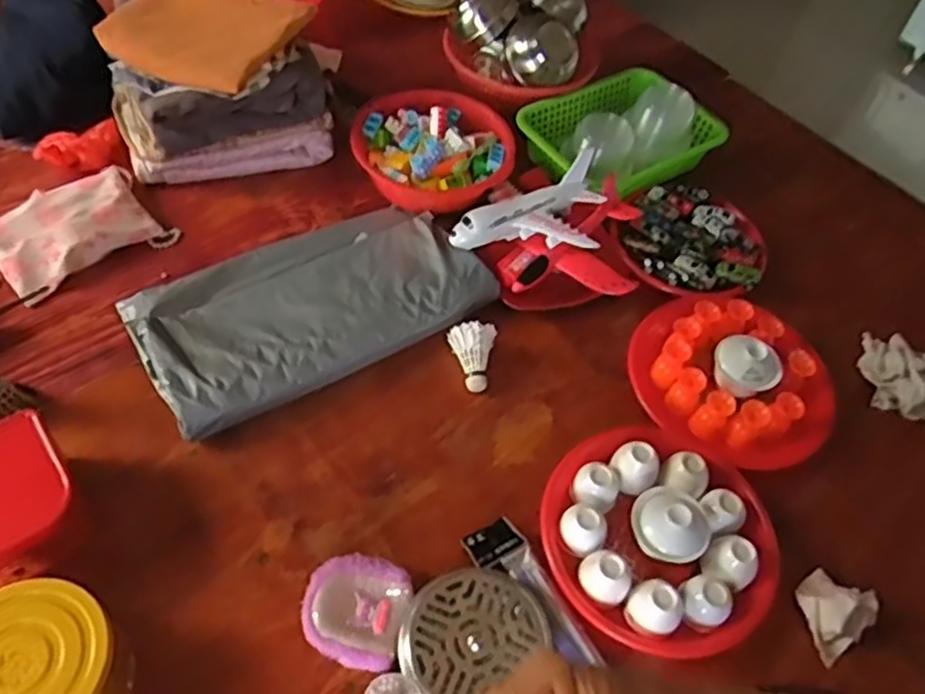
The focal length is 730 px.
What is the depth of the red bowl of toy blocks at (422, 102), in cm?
108.6
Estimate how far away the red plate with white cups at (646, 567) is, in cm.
79.1
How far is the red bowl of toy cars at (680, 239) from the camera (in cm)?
106.5
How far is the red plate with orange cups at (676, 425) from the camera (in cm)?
92.2
